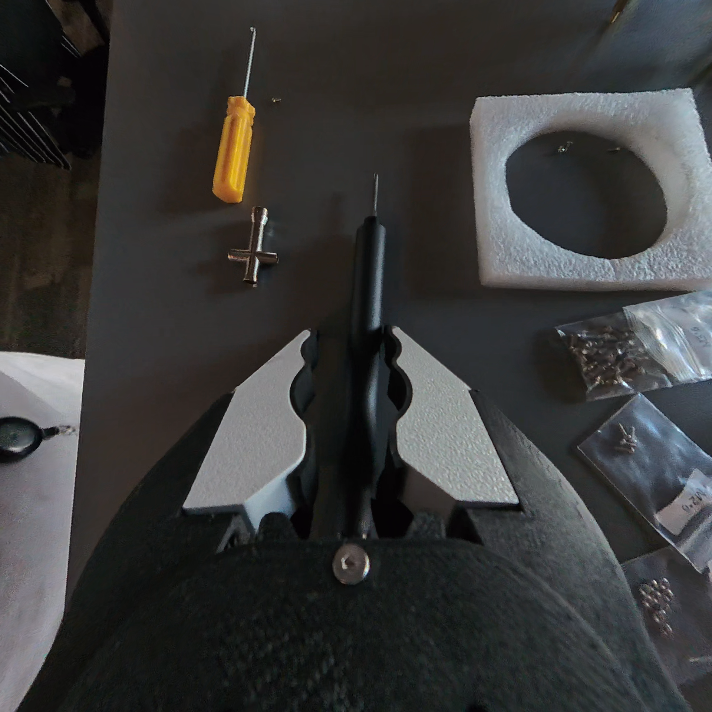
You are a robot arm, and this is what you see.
(1) What's the distance between the surface at (61, 493) and the surface at (452, 64)?
Solution: About 34.8 cm.
(2) What's the distance between the surface at (445, 326) and the surface at (551, 288)?
Solution: About 5.8 cm.
(3) What's the distance between the surface at (35, 95) and the surface at (585, 22)?
Solution: About 161.9 cm.
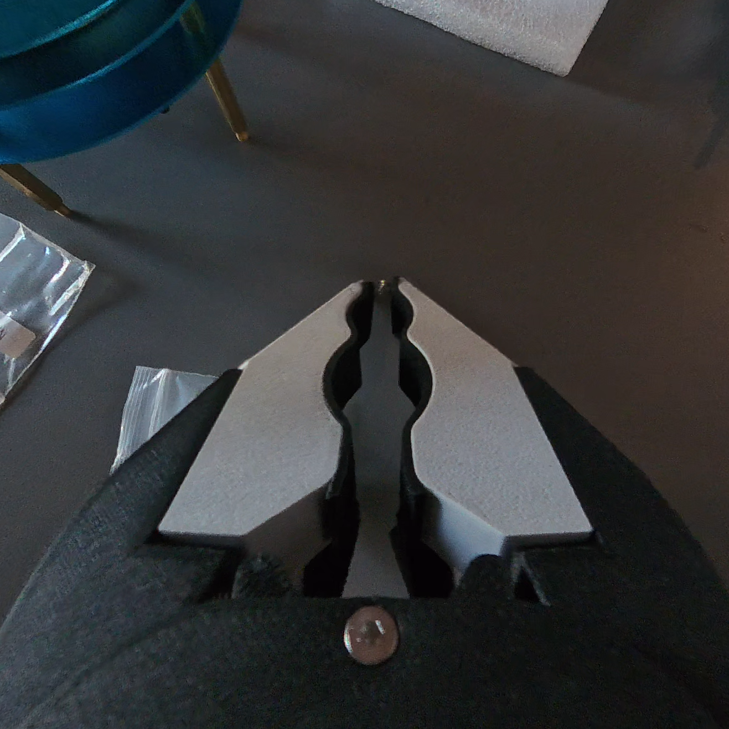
(4) What's the distance between the surface at (112, 328) and the surface at (187, 166)?
Solution: About 6.6 cm.
(5) What's the distance between the surface at (606, 212) and the surface at (187, 200)?
Solution: About 15.6 cm.
(6) What's the distance between the surface at (162, 16) and the surface at (508, 242)?
Solution: About 12.1 cm.
